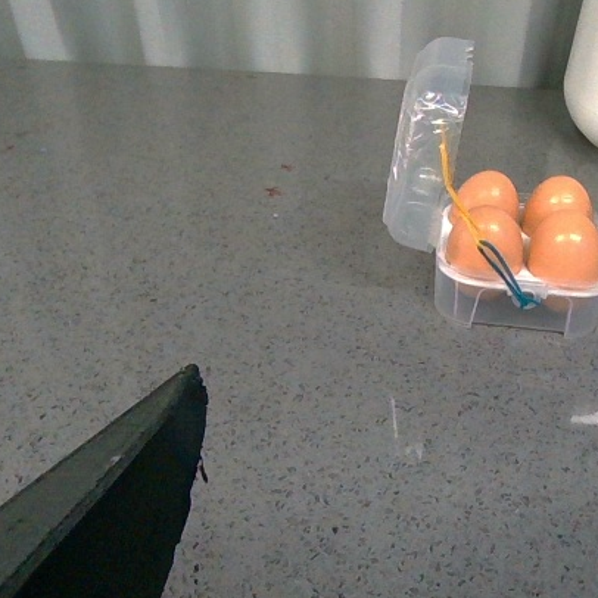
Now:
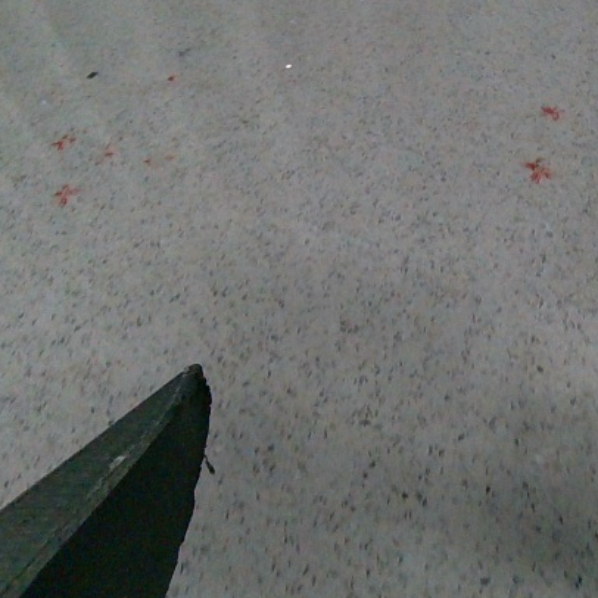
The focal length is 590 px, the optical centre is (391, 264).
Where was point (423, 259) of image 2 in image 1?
[193, 230]
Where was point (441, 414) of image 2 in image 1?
[194, 291]
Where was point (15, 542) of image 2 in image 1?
on the gripper
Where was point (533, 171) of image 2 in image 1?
[270, 192]
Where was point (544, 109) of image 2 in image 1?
[282, 166]
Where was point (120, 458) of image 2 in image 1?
on the gripper
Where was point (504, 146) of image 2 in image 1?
[254, 182]
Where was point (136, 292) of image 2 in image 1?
out of view
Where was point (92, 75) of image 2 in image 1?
out of view
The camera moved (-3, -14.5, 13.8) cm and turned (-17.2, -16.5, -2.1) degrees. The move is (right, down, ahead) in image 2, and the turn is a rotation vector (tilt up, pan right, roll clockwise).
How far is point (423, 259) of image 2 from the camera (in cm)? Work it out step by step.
Match in image 1: (193, 230)
Lens distortion: small
With the camera's turn undone = (193, 230) rotated by (17.2, 16.5, 2.1) degrees = (369, 45)
Shift in y = 45 − 259 = -214 px
Pixels from centre = 45 − 264 = -219 px
Depth = (focal length × move down − pixels from centre × move ahead) ÷ shift = (590 × (-14.5) − (-219) × 13.8) ÷ (-214) = (-8555 − (-3022.2)) ÷ (-214) = -5532.8 ÷ (-214) = 25.9 cm
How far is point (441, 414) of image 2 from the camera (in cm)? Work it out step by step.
Match in image 1: (194, 291)
Lens distortion: small
With the camera's turn undone = (194, 291) rotated by (17.2, 16.5, 2.1) degrees = (371, 109)
Shift in y = 109 − 414 = -305 px
Pixels from centre = 109 − 264 = -155 px
Depth = (focal length × move down − pixels from centre × move ahead) ÷ shift = (590 × (-14.5) − (-155) × 13.8) ÷ (-305) = (-8555 − (-2139)) ÷ (-305) = -6416 ÷ (-305) = 21.0 cm
